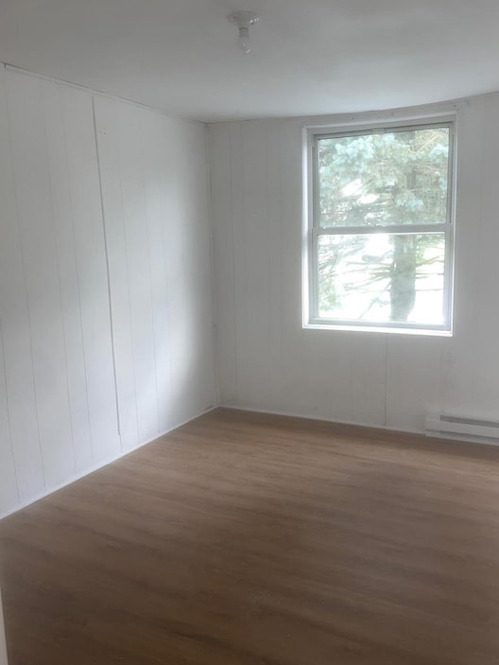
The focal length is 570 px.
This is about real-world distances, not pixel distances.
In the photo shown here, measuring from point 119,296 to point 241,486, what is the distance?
150 centimetres

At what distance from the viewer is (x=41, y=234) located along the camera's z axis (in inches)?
129

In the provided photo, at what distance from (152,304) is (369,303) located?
1.68 m

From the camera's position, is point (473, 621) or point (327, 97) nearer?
point (473, 621)

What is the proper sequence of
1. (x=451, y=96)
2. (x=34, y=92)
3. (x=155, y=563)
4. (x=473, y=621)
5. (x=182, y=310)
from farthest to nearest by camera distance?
(x=182, y=310)
(x=451, y=96)
(x=34, y=92)
(x=155, y=563)
(x=473, y=621)

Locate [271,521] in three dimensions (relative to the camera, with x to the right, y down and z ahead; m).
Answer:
(0.12, 1.00, 3.02)

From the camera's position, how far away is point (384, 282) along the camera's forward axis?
4.41 meters

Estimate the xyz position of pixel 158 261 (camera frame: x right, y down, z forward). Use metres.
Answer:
(-0.67, -0.52, 4.26)

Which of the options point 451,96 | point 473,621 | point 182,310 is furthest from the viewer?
point 182,310

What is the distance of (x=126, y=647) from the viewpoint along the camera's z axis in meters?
2.12

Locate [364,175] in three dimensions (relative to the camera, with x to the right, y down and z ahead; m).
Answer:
(0.88, -1.20, 4.38)

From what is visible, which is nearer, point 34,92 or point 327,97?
point 34,92

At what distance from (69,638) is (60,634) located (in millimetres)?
52

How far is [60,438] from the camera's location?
350 centimetres

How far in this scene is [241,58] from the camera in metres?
2.96

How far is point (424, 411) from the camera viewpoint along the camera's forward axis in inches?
169

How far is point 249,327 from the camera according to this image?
4893mm

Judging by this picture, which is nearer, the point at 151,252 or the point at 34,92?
the point at 34,92

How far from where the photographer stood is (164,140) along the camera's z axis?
14.0 ft

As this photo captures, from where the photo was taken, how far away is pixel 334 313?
4674 mm

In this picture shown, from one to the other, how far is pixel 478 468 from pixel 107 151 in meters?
3.12

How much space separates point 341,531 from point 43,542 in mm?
1503

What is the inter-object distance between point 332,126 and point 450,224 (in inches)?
46.3
